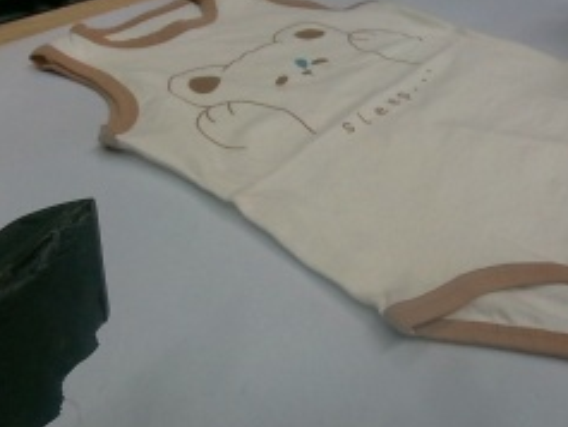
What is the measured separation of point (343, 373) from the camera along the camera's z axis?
18.4 cm

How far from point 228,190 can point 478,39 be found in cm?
25.5

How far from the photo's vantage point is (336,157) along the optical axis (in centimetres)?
27.9

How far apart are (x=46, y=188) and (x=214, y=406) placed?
154mm

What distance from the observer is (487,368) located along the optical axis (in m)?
0.18

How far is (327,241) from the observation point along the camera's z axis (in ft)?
0.76

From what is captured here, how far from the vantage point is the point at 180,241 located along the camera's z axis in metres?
0.24

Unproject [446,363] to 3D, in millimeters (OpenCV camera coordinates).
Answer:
(59, 54, 185)

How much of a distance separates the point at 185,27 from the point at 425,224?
0.902 ft

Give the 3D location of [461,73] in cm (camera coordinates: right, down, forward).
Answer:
(12.3, -9.7, 35.2)

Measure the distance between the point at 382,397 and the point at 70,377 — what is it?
0.356 ft

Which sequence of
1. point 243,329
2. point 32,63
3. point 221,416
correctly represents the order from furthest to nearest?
point 32,63, point 243,329, point 221,416

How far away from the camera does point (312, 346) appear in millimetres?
192

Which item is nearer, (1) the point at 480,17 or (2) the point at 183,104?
(2) the point at 183,104

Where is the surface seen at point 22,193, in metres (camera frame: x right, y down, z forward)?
(-0.130, -0.010, 0.266)

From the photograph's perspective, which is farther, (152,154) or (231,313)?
(152,154)

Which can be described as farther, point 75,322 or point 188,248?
point 188,248

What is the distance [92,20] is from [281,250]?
1.059 ft

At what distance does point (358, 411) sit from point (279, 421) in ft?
0.09

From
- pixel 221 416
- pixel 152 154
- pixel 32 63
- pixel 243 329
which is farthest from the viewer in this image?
pixel 32 63

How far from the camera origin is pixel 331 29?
0.41m

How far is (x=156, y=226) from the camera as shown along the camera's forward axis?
244 millimetres

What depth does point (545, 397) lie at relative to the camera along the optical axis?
0.571 ft
